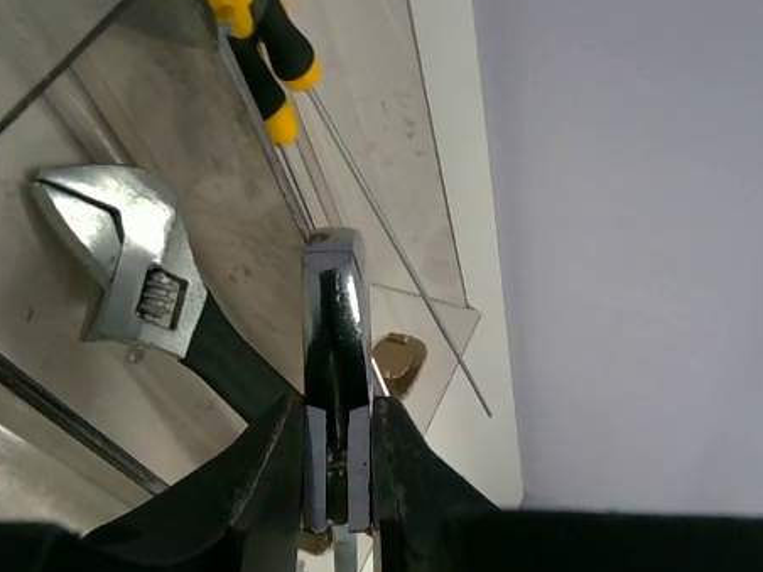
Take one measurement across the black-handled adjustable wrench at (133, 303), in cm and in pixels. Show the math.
Real size ≈ 3.8 cm
Edge pixels: (81, 336), (195, 266)
Size in pixels = sqrt((195 - 81)^2 + (336 - 266)^2) = 134 px
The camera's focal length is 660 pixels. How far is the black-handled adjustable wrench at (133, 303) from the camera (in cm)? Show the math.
Distance = focal length * real size / size in pixels = 660 * 3.8 / 134 = 18.7 cm
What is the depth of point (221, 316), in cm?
21.0
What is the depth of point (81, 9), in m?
0.117
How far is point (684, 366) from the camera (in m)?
0.610
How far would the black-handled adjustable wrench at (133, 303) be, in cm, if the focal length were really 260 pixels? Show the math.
Distance = focal length * real size / size in pixels = 260 * 3.8 / 134 = 7.4 cm
